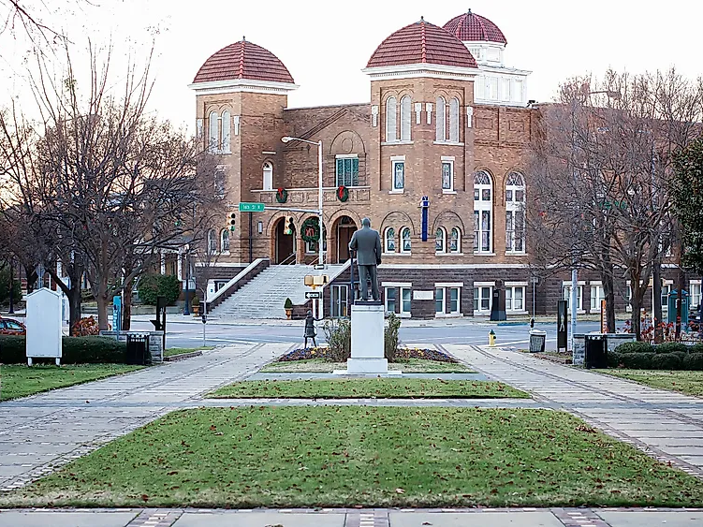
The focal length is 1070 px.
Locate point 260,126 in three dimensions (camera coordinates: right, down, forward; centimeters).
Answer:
(-628, -945, 7383)

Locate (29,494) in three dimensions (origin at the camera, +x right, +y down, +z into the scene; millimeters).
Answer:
(-3349, 2405, 11136)

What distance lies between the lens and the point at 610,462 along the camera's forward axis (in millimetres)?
12651

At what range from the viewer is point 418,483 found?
37.3ft

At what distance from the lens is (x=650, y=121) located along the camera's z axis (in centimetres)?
3625

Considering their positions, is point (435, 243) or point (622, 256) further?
point (435, 243)

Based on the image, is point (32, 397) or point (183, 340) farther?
point (183, 340)

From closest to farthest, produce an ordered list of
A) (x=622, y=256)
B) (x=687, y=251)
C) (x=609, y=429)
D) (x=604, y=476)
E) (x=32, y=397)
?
(x=604, y=476) < (x=609, y=429) < (x=32, y=397) < (x=687, y=251) < (x=622, y=256)

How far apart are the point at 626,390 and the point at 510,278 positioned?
46442mm

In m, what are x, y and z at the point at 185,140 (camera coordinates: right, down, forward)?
(-7.26, -5.37, 46.81)

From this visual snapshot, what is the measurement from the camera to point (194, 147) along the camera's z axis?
41.9m

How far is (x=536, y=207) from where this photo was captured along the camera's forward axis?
47.6m

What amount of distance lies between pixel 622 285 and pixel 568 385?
43724 mm

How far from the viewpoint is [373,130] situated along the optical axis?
67863 millimetres

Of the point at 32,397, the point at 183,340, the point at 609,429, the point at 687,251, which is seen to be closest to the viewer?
the point at 609,429

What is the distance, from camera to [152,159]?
36.5 metres

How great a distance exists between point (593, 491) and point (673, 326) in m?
31.6

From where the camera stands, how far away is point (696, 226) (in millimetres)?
24638

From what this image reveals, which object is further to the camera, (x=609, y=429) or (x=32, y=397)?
(x=32, y=397)

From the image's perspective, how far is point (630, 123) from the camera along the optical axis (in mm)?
36510

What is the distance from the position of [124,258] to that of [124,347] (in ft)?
22.0

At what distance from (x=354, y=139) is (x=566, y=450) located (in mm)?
60517

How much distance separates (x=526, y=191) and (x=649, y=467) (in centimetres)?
4519
